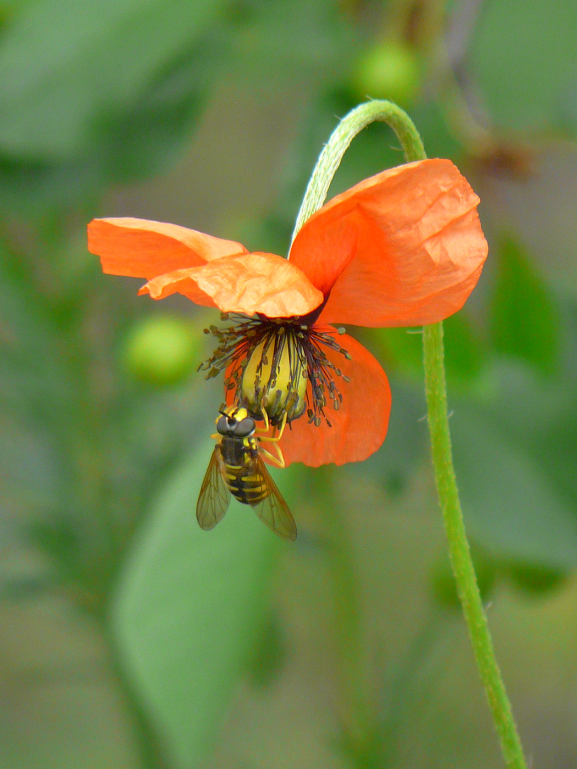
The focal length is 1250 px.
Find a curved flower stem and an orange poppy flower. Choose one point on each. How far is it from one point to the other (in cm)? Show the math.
Curved flower stem: pixel (343, 144), depth ≈ 14.3 cm
Orange poppy flower: pixel (316, 288), depth ≈ 15.2 cm
Offset in the image plane ≈ 1.6 cm
Depth offset = 15.2 - 14.3 = 0.9 cm
Distance = √(offset in the image plane² + depth offset²) = √(1.6² + 0.9²) = 1.8 cm
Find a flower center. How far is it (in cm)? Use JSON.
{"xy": [277, 367], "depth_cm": 16.2}
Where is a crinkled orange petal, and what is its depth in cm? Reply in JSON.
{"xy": [396, 248], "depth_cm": 14.4}
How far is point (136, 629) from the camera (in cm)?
19.4
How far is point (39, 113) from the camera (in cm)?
24.0
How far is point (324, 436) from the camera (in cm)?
17.1
